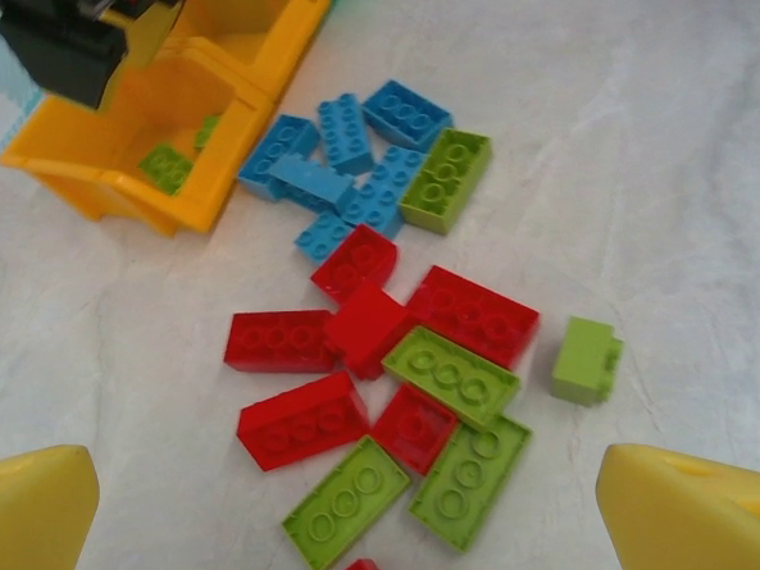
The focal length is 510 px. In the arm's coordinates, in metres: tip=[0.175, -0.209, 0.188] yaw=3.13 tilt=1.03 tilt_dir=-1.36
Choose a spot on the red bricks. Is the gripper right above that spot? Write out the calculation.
Red bricks: at (472, 313)
Where the gripper would land: (468, 535)
Gap right in the image ≈ 0.017 m
Gap up in the image ≈ 0.104 m
Image right, in the arm's axes = (cos(yaw), sin(yaw)) = (cos(3.13), sin(3.13)) = (-1.000, 0.012)
Image up, in the arm's axes = (-sin(yaw), cos(yaw)) = (-0.012, -1.000)
Move = gap right * image right + gap up * image up = 0.017 * (-1.000, 0.012) + 0.104 * (-0.012, -1.000) = (-0.018, -0.104) m
Goal = tip + move = (0.175, -0.209) + (-0.018, -0.104) = (0.157, -0.313) m
Length of the move = sqrt((-0.018)^2 + (-0.104)^2) = 0.106 m
Lined up (within 0.02 m)? 0.106 >= 0.02, so no
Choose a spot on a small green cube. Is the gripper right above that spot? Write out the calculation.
Small green cube: at (587, 358)
Where the gripper would land: (468, 535)
Gap right in the image ≈ 0.064 m
Gap up in the image ≈ 0.067 m
Image right, in the arm's axes = (cos(yaw), sin(yaw)) = (cos(3.13), sin(3.13)) = (-1.000, 0.012)
Image up, in the arm's axes = (-sin(yaw), cos(yaw)) = (-0.012, -1.000)
Move = gap right * image right + gap up * image up = 0.064 * (-1.000, 0.012) + 0.067 * (-0.012, -1.000) = (-0.065, -0.066) m
Goal = tip + move = (0.175, -0.209) + (-0.065, -0.066) = (0.110, -0.275) m
Length of the move = sqrt((-0.065)^2 + (-0.066)^2) = 0.093 m
Lined up (within 0.02 m)? 0.093 >= 0.02, so no
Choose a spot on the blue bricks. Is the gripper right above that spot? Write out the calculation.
Blue bricks: at (350, 165)
Where the gripper would land: (468, 535)
Gap right in the image ≈ -0.050 m
Gap up in the image ≈ 0.231 m
Image right, in the arm's axes = (cos(yaw), sin(yaw)) = (cos(3.13), sin(3.13)) = (-1.000, 0.012)
Image up, in the arm's axes = (-sin(yaw), cos(yaw)) = (-0.012, -1.000)
Move = gap right * image right + gap up * image up = -0.050 * (-1.000, 0.012) + 0.231 * (-0.012, -1.000) = (0.047, -0.232) m
Goal = tip + move = (0.175, -0.209) + (0.047, -0.232) = (0.222, -0.441) m
Length of the move = sqrt(0.047^2 + (-0.232)^2) = 0.237 m
Lined up (within 0.02 m)? 0.237 >= 0.02, so no
